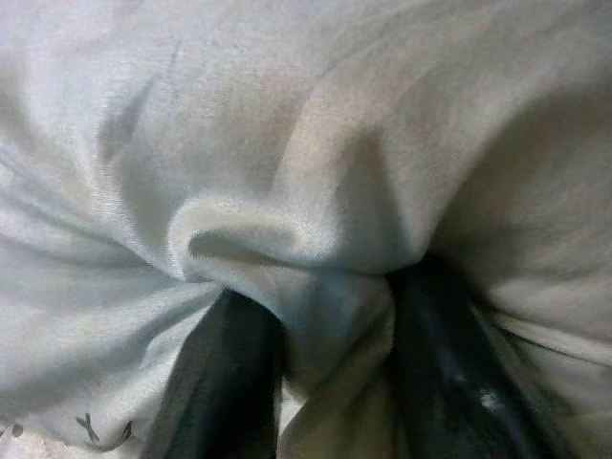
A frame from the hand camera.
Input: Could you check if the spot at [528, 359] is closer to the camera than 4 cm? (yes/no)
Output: no
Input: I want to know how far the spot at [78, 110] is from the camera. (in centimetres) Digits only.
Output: 7.3
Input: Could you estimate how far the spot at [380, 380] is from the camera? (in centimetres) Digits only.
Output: 8.1
